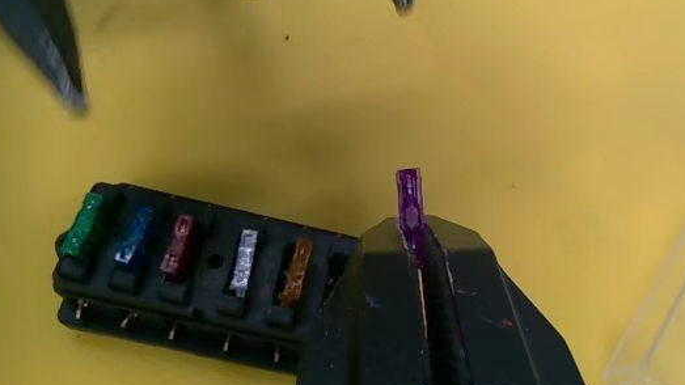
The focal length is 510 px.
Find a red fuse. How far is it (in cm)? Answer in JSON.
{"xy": [174, 265], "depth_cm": 14.0}
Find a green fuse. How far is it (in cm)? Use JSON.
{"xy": [79, 244], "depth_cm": 14.0}
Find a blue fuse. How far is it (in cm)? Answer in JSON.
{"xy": [131, 252], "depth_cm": 14.1}
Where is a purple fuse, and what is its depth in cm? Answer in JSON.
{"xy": [410, 198], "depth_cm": 9.5}
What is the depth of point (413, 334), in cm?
6.3
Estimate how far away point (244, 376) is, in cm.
16.5
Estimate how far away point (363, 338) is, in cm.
6.2
